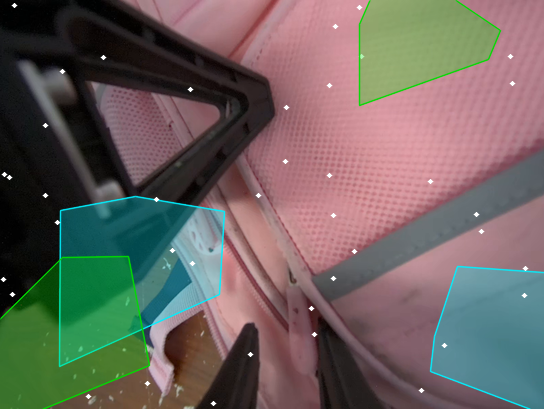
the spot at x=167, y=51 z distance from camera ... 6.7 cm
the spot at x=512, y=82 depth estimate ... 6.3 cm
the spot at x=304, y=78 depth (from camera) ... 9.1 cm
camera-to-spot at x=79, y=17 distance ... 5.2 cm
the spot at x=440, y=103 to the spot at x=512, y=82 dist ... 1.8 cm
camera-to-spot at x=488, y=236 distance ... 6.7 cm
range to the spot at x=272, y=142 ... 9.5 cm
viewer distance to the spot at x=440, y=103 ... 6.7 cm
